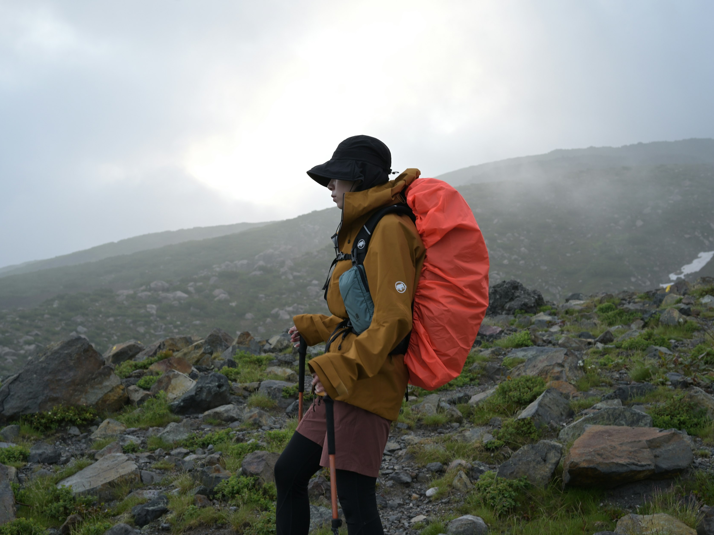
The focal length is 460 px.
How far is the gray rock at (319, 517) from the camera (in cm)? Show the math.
Edges: (312, 504), (312, 531)
Physical size ≈ 26.5 cm
Size in the image = 531 - 504 = 27 px
Distance = focal length · physical size / size in the image = 460 · 26.5 / 27 = 451.5 cm
